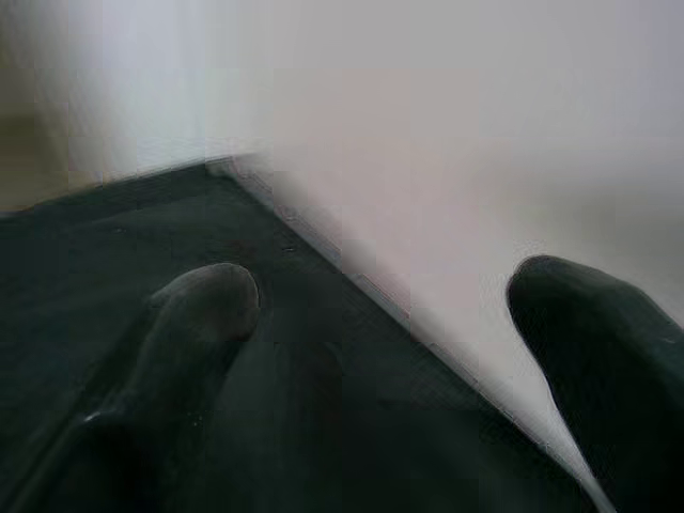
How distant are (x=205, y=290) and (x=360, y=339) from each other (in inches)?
6.94

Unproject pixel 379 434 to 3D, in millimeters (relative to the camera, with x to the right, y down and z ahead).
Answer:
(15, 82, 198)

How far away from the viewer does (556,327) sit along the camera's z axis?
80 mm

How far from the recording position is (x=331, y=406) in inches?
8.29

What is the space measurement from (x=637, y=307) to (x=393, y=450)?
150 millimetres

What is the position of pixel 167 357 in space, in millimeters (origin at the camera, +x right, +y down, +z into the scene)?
(-26, 15, 63)

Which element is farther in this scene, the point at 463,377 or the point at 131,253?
the point at 131,253

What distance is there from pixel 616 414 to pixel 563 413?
1.5cm

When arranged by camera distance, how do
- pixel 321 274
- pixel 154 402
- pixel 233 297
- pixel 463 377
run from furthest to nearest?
pixel 321 274
pixel 463 377
pixel 233 297
pixel 154 402

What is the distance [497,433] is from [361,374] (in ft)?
0.23

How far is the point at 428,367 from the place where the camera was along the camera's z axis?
0.23m

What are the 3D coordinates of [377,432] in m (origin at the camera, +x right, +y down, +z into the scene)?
(0.014, 0.081, 0.199)

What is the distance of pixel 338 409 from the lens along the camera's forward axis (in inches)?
8.22

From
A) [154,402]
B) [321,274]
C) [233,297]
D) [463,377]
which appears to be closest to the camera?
[154,402]

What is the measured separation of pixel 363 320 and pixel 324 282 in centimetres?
4.4

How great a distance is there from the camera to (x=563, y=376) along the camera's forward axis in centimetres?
7.8

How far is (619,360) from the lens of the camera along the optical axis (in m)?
0.07

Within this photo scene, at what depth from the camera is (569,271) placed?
0.08m

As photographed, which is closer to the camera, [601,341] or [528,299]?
[601,341]

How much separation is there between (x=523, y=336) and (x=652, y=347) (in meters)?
0.03

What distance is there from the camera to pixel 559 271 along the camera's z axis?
0.267 feet

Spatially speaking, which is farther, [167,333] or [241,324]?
[241,324]

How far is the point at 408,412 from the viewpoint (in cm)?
20.7
